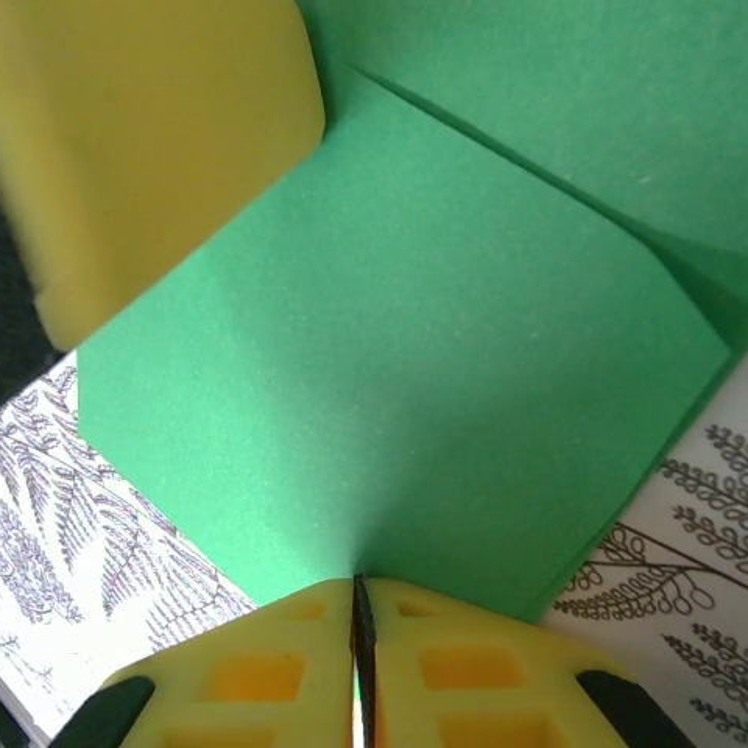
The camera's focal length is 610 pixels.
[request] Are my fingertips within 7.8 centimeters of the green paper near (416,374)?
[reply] Yep
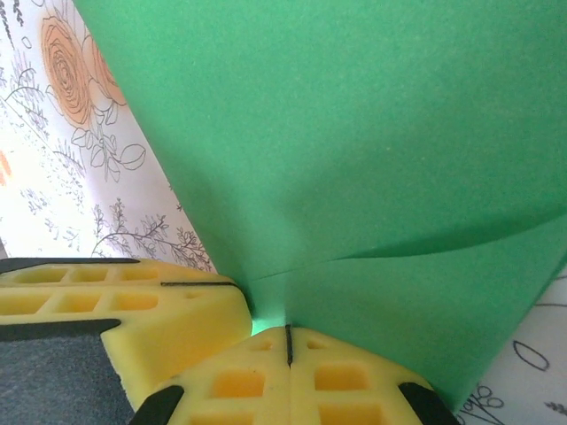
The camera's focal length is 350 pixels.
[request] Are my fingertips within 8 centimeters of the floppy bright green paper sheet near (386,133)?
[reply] Yep
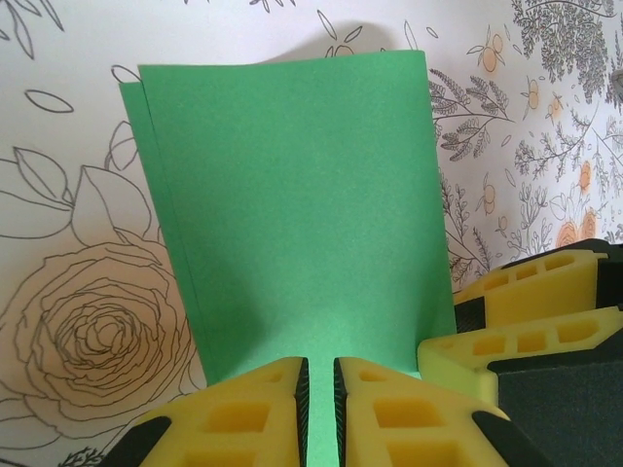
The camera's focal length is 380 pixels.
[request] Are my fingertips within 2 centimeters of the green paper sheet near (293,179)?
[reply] Nope
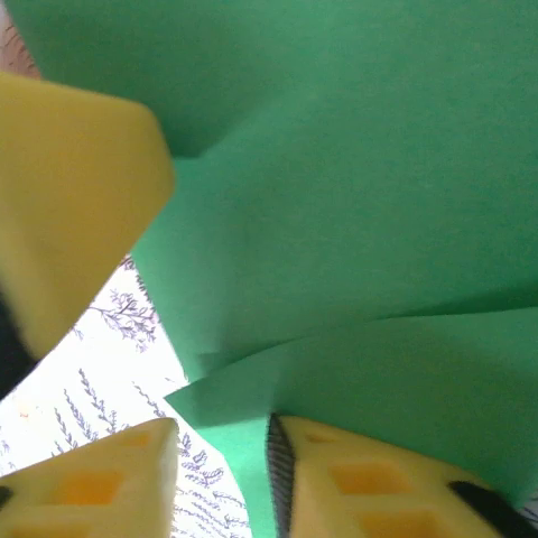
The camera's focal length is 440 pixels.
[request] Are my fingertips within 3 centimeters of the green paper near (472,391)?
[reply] Nope
